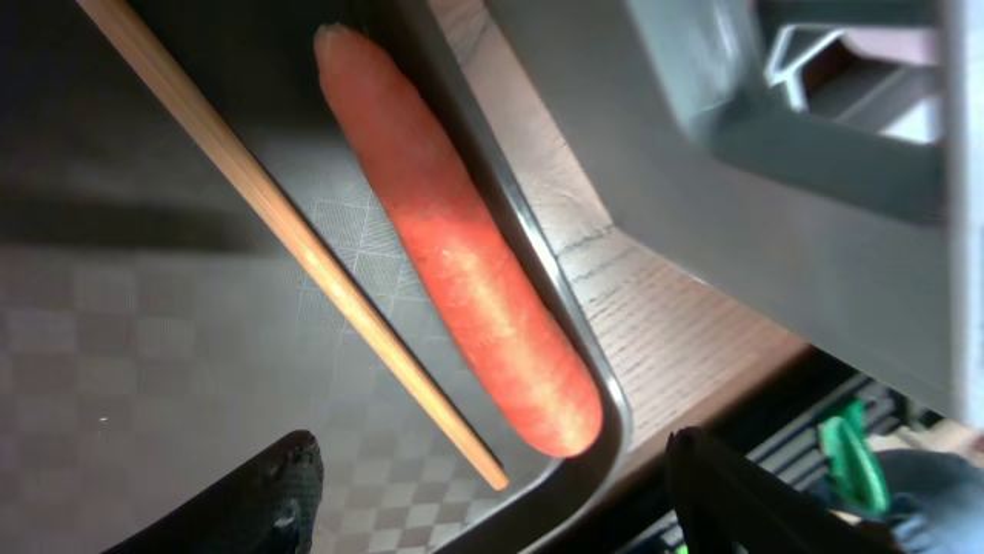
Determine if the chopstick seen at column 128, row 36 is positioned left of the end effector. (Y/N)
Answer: Y
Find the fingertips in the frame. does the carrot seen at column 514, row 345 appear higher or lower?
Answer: higher
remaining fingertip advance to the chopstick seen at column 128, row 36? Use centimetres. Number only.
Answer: 3.6
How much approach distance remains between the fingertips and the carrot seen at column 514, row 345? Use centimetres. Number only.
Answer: 4.2
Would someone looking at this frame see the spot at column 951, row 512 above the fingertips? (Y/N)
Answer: N
